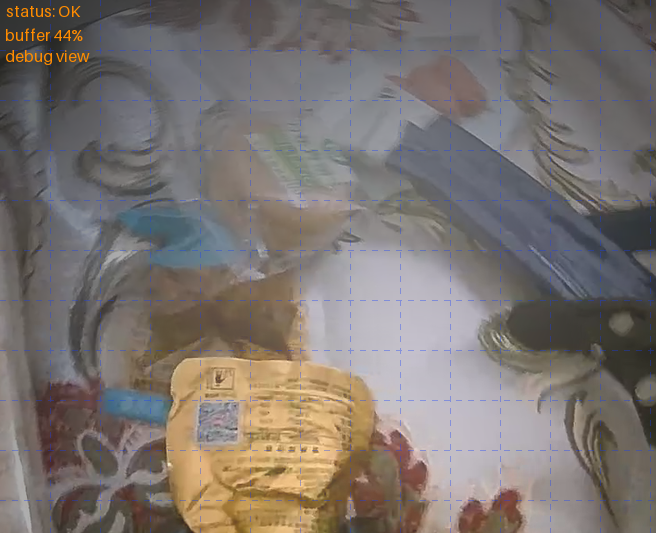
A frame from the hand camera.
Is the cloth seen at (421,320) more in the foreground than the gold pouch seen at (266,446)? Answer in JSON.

{"value": false}

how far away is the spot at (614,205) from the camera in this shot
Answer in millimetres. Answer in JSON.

{"value_mm": 227}

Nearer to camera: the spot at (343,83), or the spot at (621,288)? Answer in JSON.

{"value": "spot at (621,288)"}

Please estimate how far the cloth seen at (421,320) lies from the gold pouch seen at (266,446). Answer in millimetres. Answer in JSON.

{"value_mm": 74}

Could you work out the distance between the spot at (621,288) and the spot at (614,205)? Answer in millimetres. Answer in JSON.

{"value_mm": 61}

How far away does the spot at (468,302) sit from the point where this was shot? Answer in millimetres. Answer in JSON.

{"value_mm": 199}

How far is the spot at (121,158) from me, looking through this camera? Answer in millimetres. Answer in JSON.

{"value_mm": 192}

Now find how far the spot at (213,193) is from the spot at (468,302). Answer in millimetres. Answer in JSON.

{"value_mm": 93}

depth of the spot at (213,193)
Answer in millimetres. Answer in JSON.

{"value_mm": 190}

